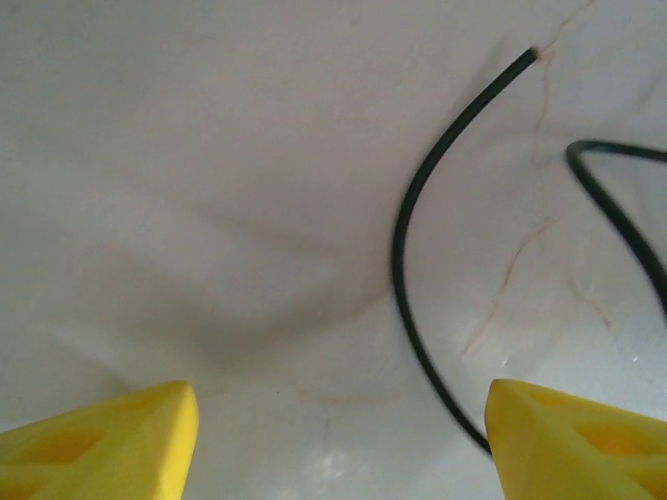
The z-distance from the camera to the spot at (312, 360) is 0.102 m.
A straight line from the spot at (393, 372) to the spot at (604, 158) would be 0.082 m long.
The spot at (148, 118) and the spot at (566, 71) sit about 0.107 m from each other.
From where the picture was taken, the spot at (393, 372) is about 0.105 m away.
The straight-line distance between the spot at (403, 240) and the spot at (402, 109) is 0.032 m.
